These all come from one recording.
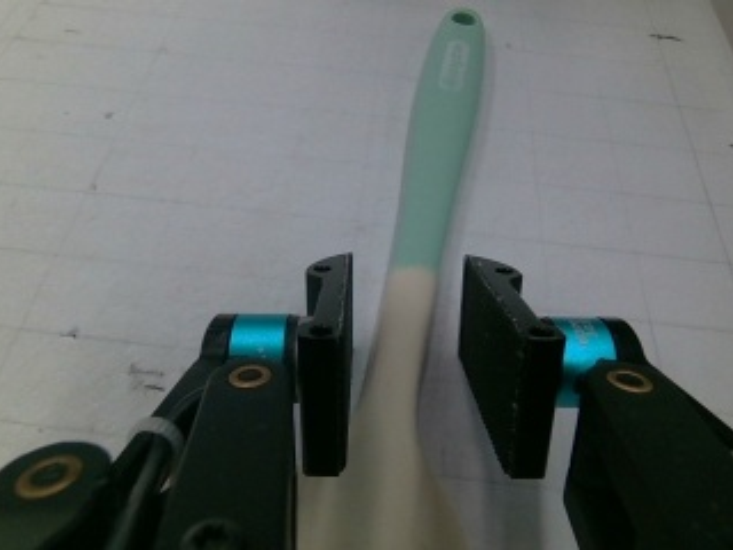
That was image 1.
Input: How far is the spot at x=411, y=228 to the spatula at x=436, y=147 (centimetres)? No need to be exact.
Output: 3
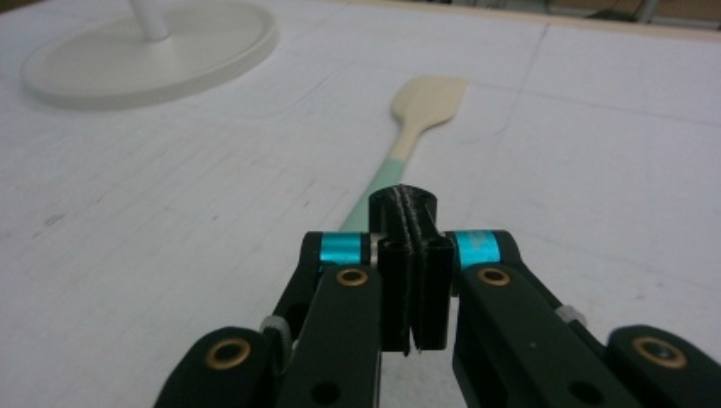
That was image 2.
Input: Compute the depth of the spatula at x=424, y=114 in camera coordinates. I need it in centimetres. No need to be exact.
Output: 23
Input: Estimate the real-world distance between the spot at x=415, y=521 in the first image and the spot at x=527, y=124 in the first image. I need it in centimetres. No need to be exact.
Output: 11
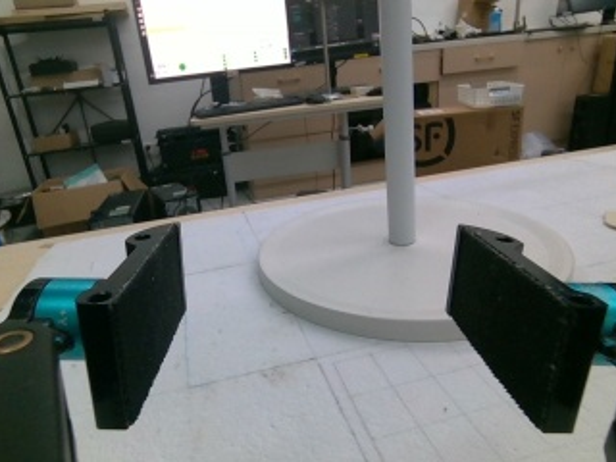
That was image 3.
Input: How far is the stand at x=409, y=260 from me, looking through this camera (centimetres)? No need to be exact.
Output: 28
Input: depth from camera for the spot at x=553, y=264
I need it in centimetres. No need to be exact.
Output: 26
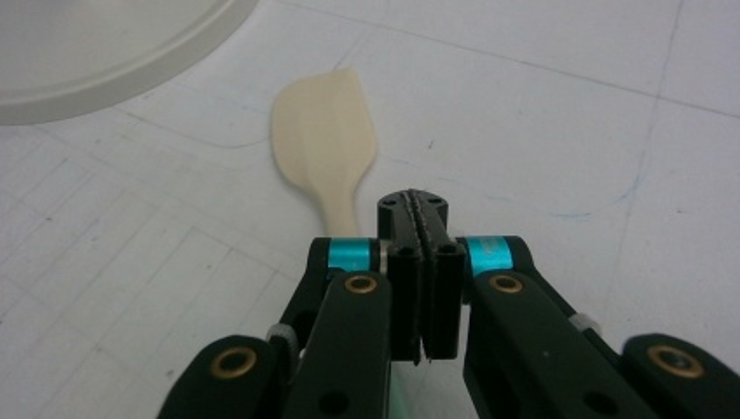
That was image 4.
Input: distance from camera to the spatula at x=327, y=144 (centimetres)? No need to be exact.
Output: 16
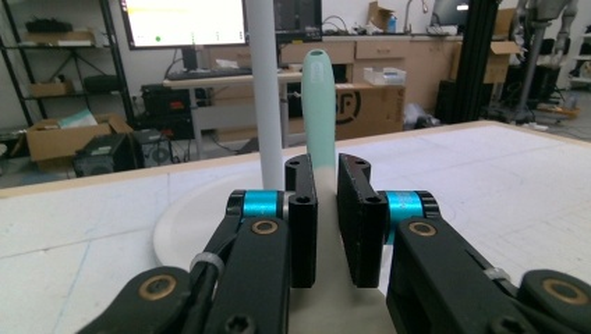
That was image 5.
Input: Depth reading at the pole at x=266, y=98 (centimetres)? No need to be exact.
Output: 23
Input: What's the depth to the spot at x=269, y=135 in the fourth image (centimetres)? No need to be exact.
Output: 16
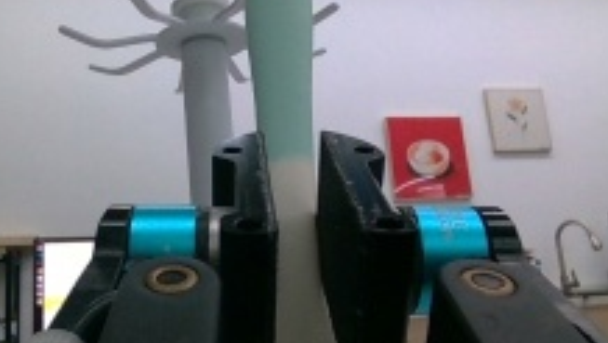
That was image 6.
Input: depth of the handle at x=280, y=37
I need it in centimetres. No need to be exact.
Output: 14
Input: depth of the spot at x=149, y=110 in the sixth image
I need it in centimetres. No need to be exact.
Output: 312
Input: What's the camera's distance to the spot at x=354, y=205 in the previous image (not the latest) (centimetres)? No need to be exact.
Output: 8
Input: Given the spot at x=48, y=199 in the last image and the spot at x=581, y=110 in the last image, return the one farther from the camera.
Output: spot at x=581, y=110 in the last image
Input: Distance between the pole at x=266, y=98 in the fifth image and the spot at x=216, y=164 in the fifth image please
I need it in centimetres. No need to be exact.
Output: 21
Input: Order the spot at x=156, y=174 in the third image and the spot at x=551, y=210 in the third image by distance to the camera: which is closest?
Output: spot at x=551, y=210 in the third image
